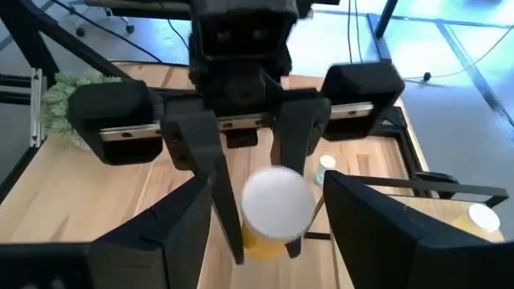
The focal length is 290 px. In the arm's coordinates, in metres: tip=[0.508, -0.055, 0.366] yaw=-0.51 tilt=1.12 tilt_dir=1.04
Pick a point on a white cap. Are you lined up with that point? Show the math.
White cap: at (277, 197)
Spot straight below the gripper: (265, 214)
Error right in the image: about 0.006 m
Error up in the image: about 0.007 m
Image right, in the arm's axes = (cos(yaw), sin(yaw)) = (cos(-0.51), sin(-0.51)) = (0.873, -0.488)
Image up, in the arm's axes = (-sin(yaw), cos(yaw)) = (0.488, 0.873)
Move = error right * image right + error up * image up = 0.006 * (0.873, -0.488) + 0.007 * (0.488, 0.873) = (0.009, 0.003) m
New position = tip + move = (0.508, -0.055) + (0.009, 0.003) = (0.517, -0.052) m
Distance to move = sqrt(0.009^2 + 0.003^2) = 0.009 m
Lined up (within 0.02 m)? 0.009 < 0.02, so yes
